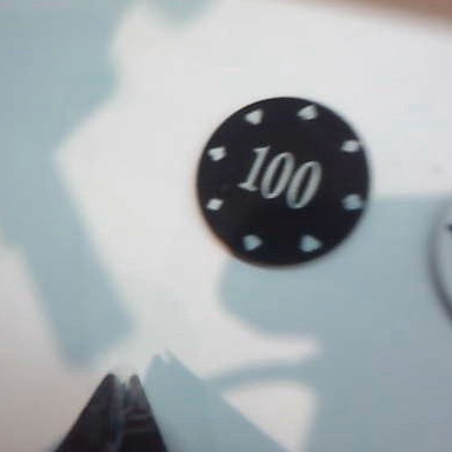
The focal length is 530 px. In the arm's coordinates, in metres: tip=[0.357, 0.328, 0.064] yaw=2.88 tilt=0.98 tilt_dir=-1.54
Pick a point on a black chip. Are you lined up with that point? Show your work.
Black chip: at (284, 172)
Where the gripper would land, going straight down: (175, 377)
Offset right in the picture ≈ 0.027 m
Offset up in the picture ≈ 0.043 m
Picture right, in the arm's axes = (cos(yaw), sin(yaw)) = (cos(2.88), sin(2.88)) = (-0.966, 0.259)
Picture up, in the arm's axes = (-sin(yaw), cos(yaw)) = (-0.259, -0.966)
Move = offset right * picture right + offset up * picture up = 0.027 * (-0.966, 0.259) + 0.043 * (-0.259, -0.966) = (-0.037, -0.035) m
Goal = tip + move = (0.357, 0.328) + (-0.037, -0.035) = (0.320, 0.293) m
Distance to move = sqrt((-0.037)^2 + (-0.035)^2) = 0.051 m
Lined up (within 0.02 m)? 0.051 >= 0.02, so no
